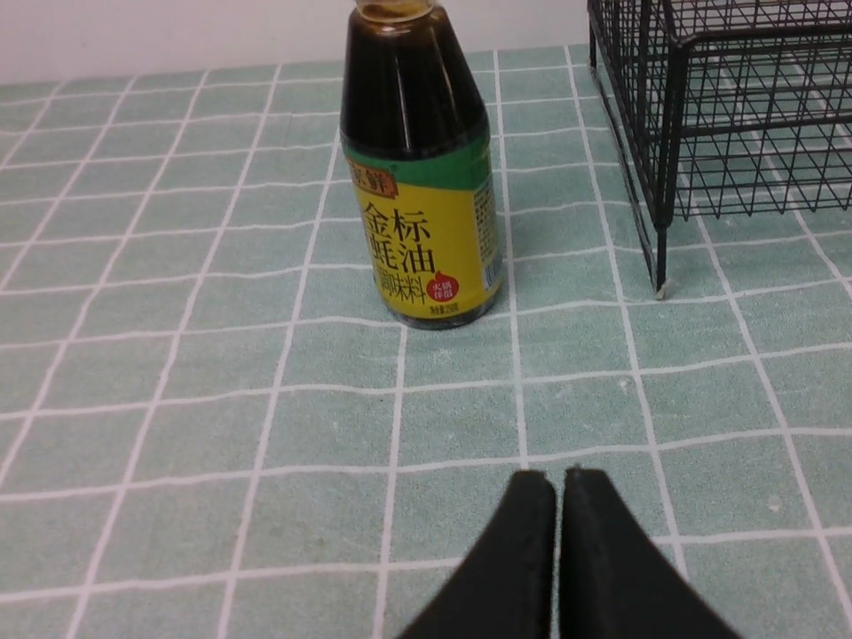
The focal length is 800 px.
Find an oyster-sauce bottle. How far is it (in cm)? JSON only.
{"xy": [419, 177], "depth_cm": 29.0}
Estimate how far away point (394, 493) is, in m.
0.279
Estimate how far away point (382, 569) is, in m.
0.257
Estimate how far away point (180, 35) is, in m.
0.526
